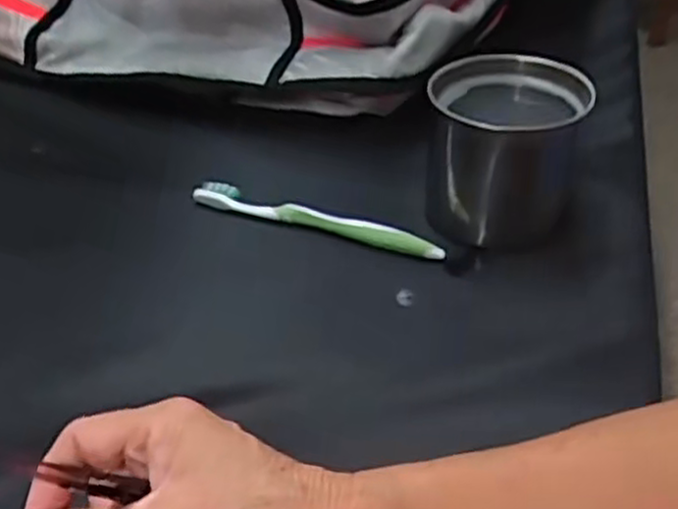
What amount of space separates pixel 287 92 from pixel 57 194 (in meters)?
0.201

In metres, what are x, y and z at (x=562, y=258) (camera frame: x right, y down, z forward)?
(0.151, 0.003, 0.519)

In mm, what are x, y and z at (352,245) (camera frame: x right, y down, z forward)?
(9, -5, 522)

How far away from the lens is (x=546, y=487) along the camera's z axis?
0.971ft

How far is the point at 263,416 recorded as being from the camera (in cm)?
40.9

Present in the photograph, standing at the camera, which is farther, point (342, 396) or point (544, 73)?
point (544, 73)

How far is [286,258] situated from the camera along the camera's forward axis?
1.690 ft

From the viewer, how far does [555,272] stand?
0.510 meters

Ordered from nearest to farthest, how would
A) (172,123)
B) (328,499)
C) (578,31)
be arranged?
1. (328,499)
2. (172,123)
3. (578,31)

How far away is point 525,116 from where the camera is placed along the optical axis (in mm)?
532

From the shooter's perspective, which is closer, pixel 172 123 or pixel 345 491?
pixel 345 491

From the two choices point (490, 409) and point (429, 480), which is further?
point (490, 409)

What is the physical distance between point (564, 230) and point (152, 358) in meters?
0.287

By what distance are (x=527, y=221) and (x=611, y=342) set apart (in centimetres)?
10.7

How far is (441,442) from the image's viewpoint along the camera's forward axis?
40.2 cm

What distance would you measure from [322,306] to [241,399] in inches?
3.61

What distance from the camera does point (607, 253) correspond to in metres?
0.526

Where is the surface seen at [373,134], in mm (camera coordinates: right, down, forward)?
(28, -96, 629)

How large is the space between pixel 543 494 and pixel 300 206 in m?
0.289

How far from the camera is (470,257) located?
1.681 ft

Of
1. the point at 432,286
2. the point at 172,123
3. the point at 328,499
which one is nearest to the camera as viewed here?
the point at 328,499

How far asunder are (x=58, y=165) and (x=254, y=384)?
0.273m

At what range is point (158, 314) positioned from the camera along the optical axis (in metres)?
0.469
